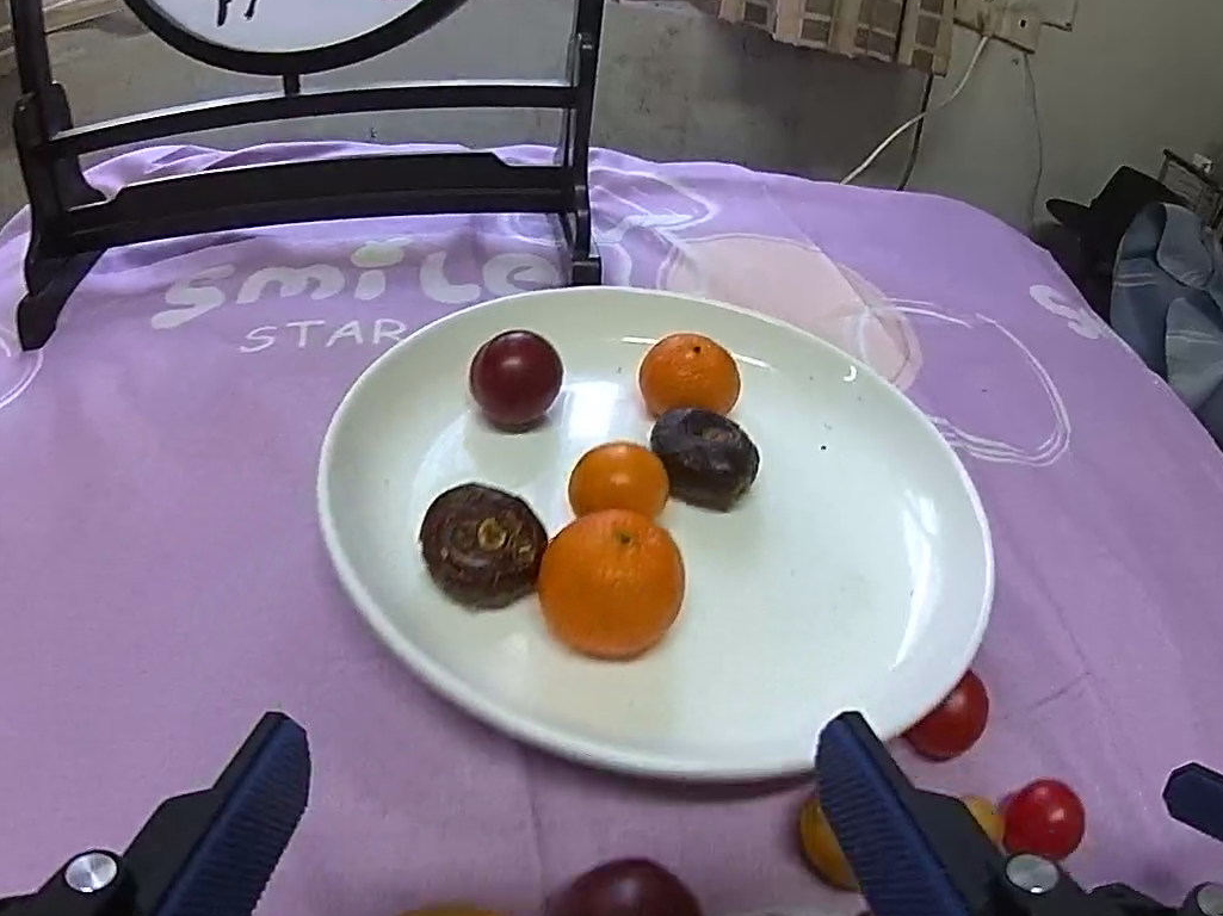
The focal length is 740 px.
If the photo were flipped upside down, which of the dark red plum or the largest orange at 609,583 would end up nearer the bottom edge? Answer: The dark red plum.
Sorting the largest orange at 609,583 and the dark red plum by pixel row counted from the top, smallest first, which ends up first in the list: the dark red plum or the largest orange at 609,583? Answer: The dark red plum.
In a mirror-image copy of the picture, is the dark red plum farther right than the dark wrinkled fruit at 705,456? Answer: Yes.
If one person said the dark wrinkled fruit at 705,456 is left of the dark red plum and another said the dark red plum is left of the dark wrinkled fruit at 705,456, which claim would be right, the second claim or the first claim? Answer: The second claim.
